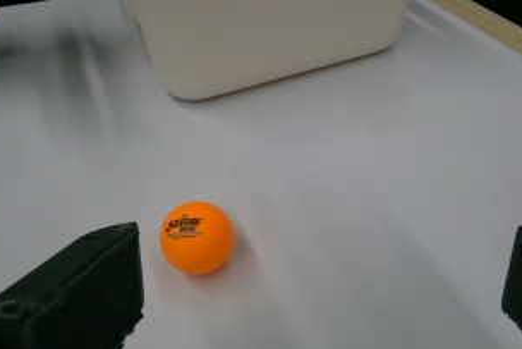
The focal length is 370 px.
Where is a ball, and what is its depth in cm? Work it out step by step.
Location: (198, 236)
Opposite edges: (160, 238), (234, 238)
Span in pixels = 234 - 160 = 74 px
Physical span ≈ 3.8 cm
Distance from the camera = focal length × physical span / span in pixels = 370 × 3.8 / 74 = 19.0 cm
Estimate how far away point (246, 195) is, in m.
0.25
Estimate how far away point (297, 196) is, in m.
0.25
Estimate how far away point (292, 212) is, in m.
0.24
